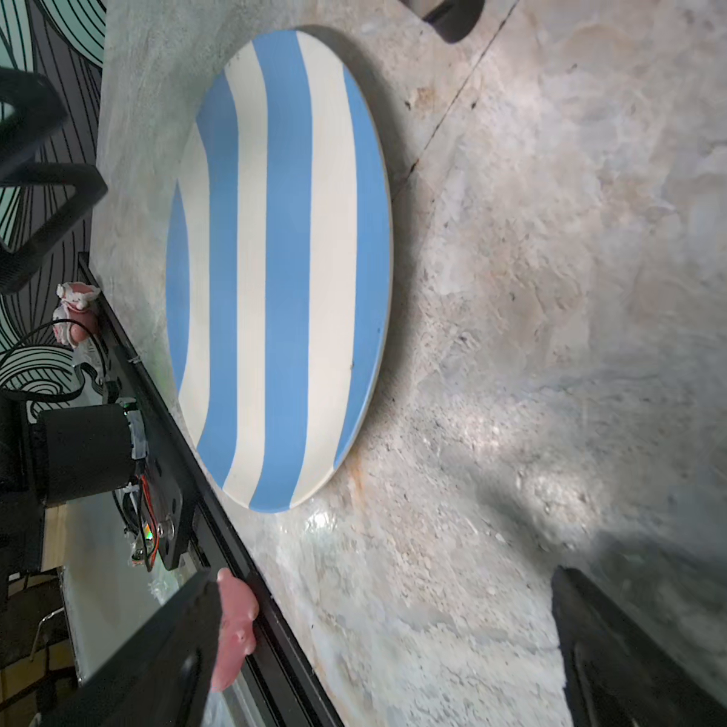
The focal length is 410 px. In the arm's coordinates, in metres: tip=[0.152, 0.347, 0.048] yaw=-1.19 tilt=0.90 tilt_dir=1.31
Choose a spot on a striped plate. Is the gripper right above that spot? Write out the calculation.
Striped plate: at (280, 218)
Spot straight below the gripper: (473, 539)
Gap right in the picture ≈ -0.090 m
Gap up in the picture ≈ 0.111 m
Picture right, in the arm's axes = (cos(yaw), sin(yaw)) = (cos(-1.19), sin(-1.19)) = (0.372, -0.928)
Picture up, in the arm's axes = (-sin(yaw), cos(yaw)) = (0.928, 0.372)
Move = gap right × picture right + gap up × picture up = -0.090 × (0.372, -0.928) + 0.111 × (0.928, 0.372) = (0.070, 0.125) m
New position = tip + move = (0.152, 0.347) + (0.070, 0.125) = (0.222, 0.472) m
Length of the move = √(0.070² + 0.125²) = 0.143 m
Lined up (within 0.02 m)? 0.143 ≥ 0.02, so no
